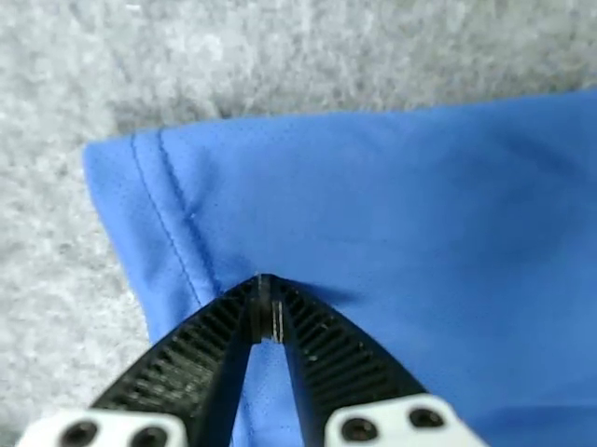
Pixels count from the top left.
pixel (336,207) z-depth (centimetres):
11.8
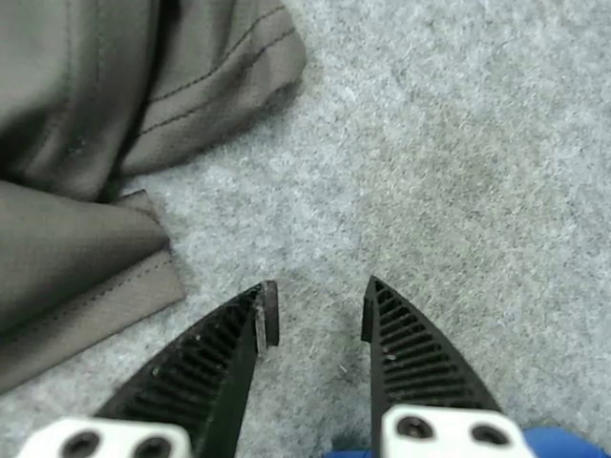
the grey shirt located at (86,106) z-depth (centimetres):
10.1
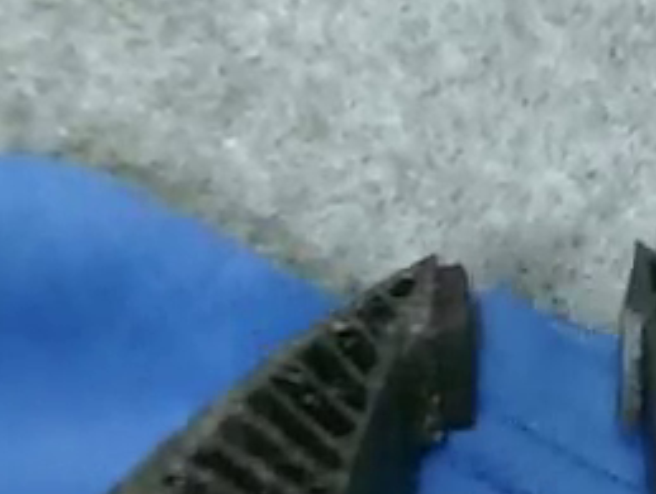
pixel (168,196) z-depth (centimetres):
13.3
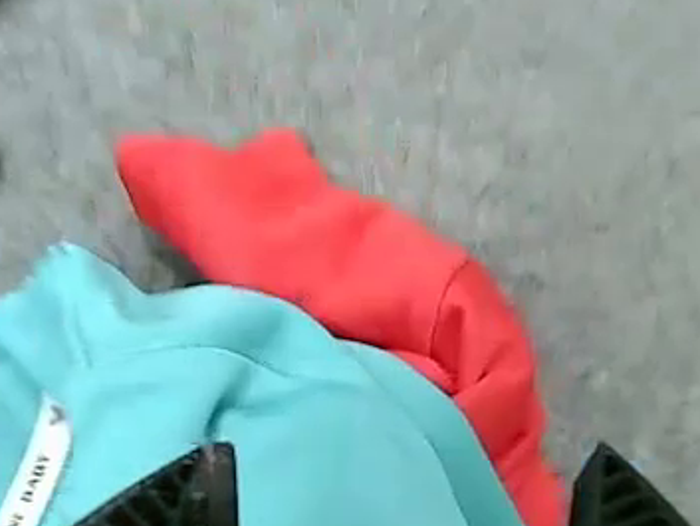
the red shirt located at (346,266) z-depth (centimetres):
22.5
